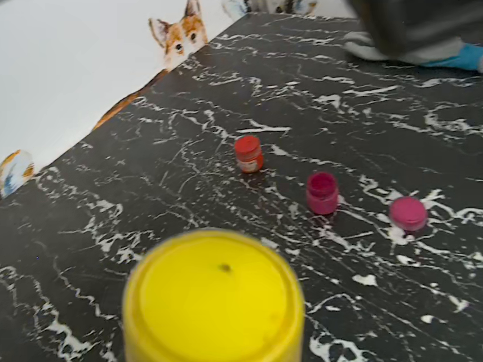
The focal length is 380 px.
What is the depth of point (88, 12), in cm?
68.2
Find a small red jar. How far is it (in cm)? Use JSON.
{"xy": [246, 148], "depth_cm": 48.1}
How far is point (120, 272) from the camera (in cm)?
42.5
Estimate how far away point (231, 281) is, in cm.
6.5
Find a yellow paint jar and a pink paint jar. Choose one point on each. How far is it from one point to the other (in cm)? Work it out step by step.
Yellow paint jar: at (212, 291), depth ≈ 6.4 cm
Pink paint jar: at (322, 190), depth ≈ 40.7 cm
Gap across the image ≈ 12.0 cm
Depth gap = 40.7 − 6.4 = 34.3 cm
Straight-line distance = √(gap across the image² + depth gap²) = √(12.0² + 34.3²) = 36.3 cm
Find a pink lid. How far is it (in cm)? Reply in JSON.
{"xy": [408, 214], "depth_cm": 37.9}
